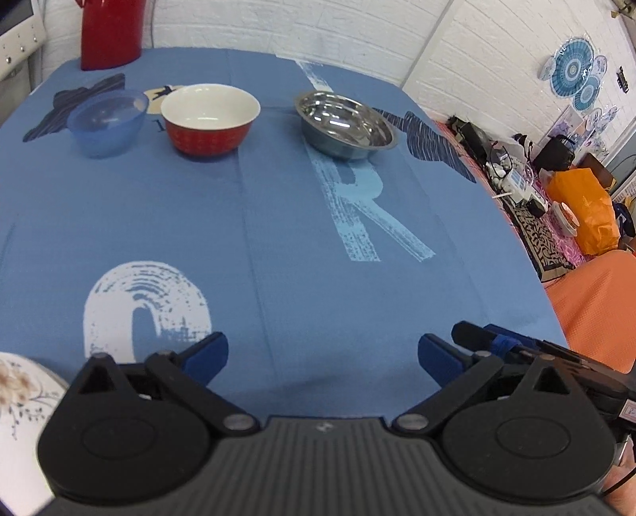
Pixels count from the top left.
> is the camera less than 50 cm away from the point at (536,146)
Nope
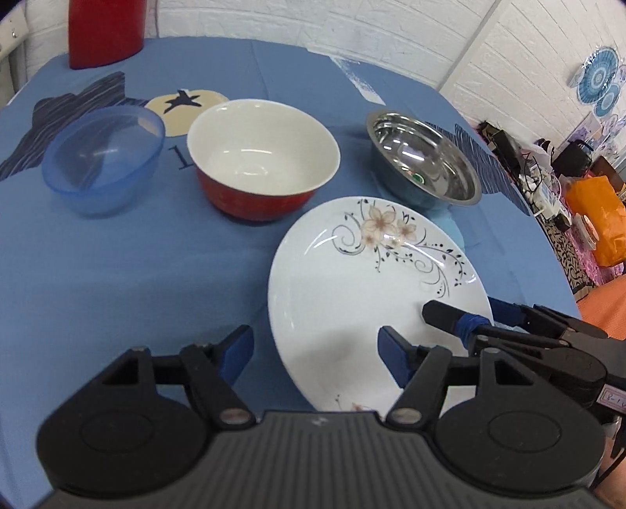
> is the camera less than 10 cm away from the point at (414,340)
Nope
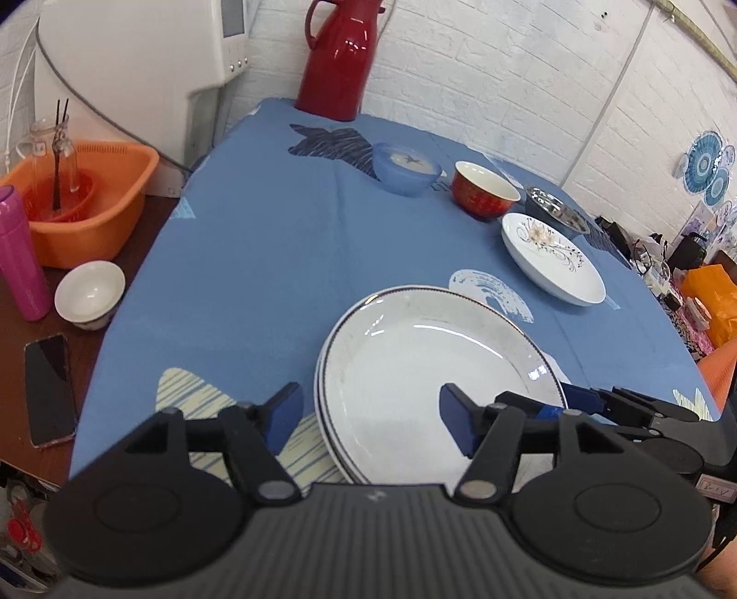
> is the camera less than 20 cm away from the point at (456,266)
Nope
